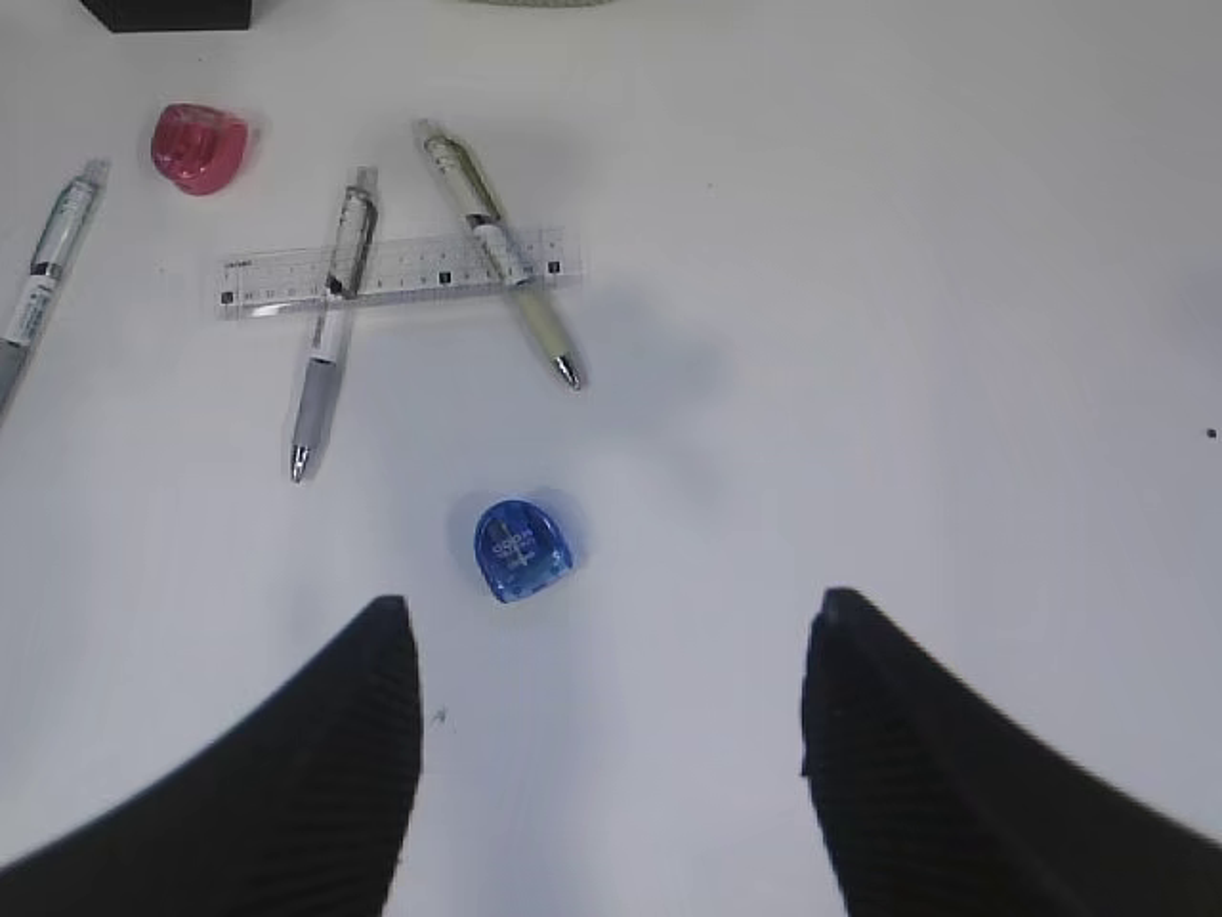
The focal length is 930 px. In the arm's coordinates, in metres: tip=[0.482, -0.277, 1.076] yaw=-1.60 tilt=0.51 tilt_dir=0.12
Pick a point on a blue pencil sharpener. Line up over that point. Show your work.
Blue pencil sharpener: pixel (524, 554)
Spot straight below the gripper: (645, 531)
Gap right in the picture: about -0.051 m
Gap up in the picture: about -0.008 m
Picture right, in the arm's axes = (cos(yaw), sin(yaw)) = (cos(-1.60), sin(-1.60)) = (-0.029, -1.000)
Picture up, in the arm's axes = (-sin(yaw), cos(yaw)) = (1.000, -0.029)
Move = gap right * picture right + gap up * picture up = -0.051 * (-0.029, -1.000) + (-0.008) * (1.000, -0.029) = (-0.007, 0.051) m
Target = tip + move = (0.482, -0.277) + (-0.007, 0.051) = (0.475, -0.226) m
Length of the move = sqrt((-0.007)^2 + 0.051^2) = 0.051 m
Lined up to begin with (within 0.02 m)? 0.051 >= 0.02, so no
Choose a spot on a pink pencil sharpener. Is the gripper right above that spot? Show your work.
Pink pencil sharpener: pixel (197, 138)
Spot straight below the gripper: (645, 531)
Gap right in the picture: about -0.204 m
Gap up in the picture: about 0.181 m
Picture right, in the arm's axes = (cos(yaw), sin(yaw)) = (cos(-1.60), sin(-1.60)) = (-0.029, -1.000)
Picture up, in the arm's axes = (-sin(yaw), cos(yaw)) = (1.000, -0.029)
Move = gap right * picture right + gap up * picture up = -0.204 * (-0.029, -1.000) + 0.181 * (1.000, -0.029) = (0.187, 0.199) m
Target = tip + move = (0.482, -0.277) + (0.187, 0.199) = (0.669, -0.078) m
Length of the move = sqrt(0.187^2 + 0.199^2) = 0.273 m
Lined up (within 0.02 m)? 0.273 >= 0.02, so no
